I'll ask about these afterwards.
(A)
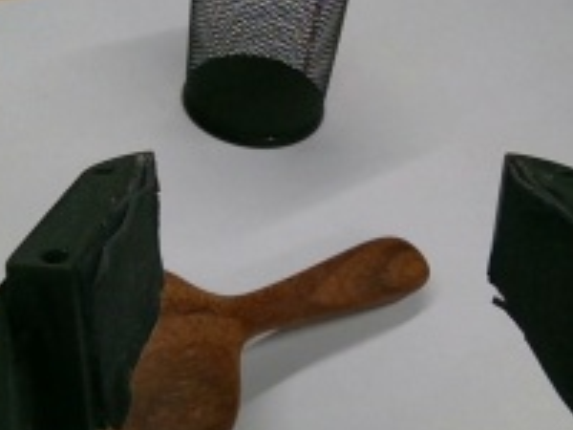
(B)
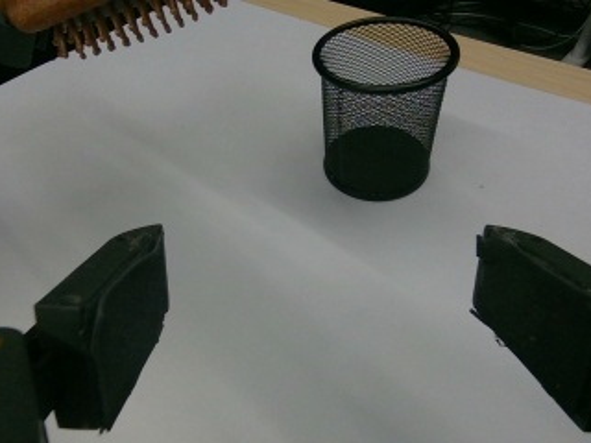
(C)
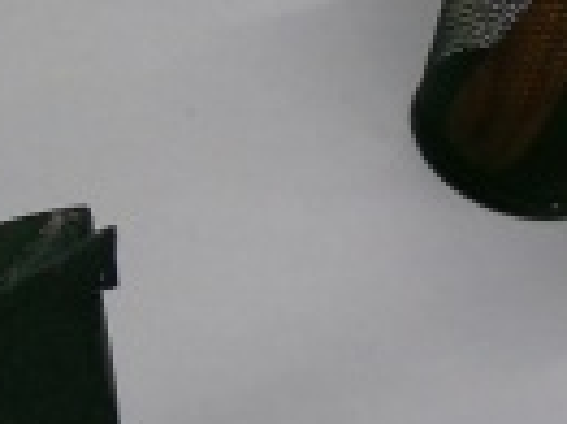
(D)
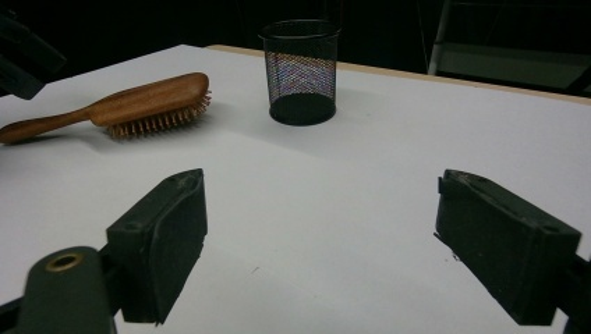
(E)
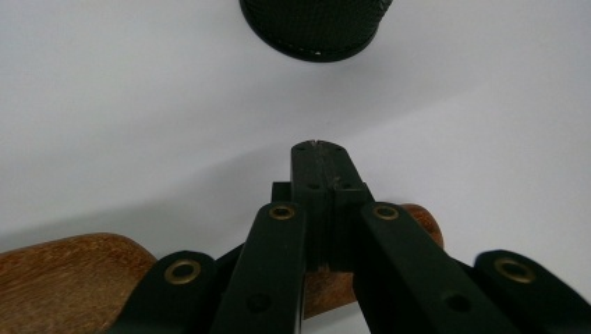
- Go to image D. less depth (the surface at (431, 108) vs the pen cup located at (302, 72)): the pen cup located at (302, 72)
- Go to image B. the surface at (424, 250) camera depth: 27.1 centimeters
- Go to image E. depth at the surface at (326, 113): 15.6 centimeters
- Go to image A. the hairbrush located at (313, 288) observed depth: 24.7 centimeters
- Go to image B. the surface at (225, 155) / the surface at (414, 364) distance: 22.6 centimeters
